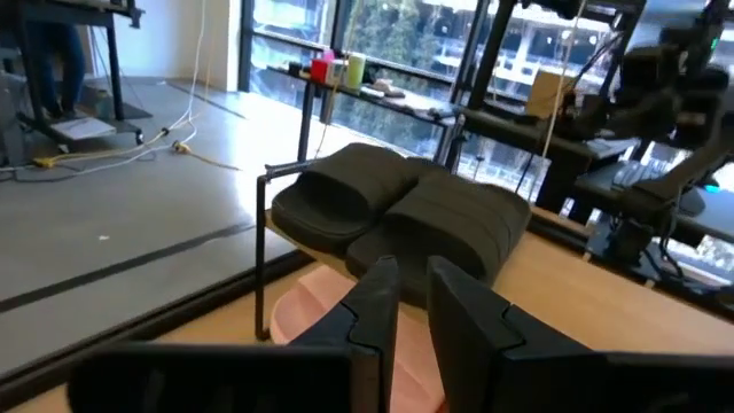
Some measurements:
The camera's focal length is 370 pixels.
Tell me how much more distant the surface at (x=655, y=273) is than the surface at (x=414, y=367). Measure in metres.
roughly 0.31 meters
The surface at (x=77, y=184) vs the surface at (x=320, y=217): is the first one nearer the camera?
nope
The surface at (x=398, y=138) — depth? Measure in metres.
roughly 4.01 meters
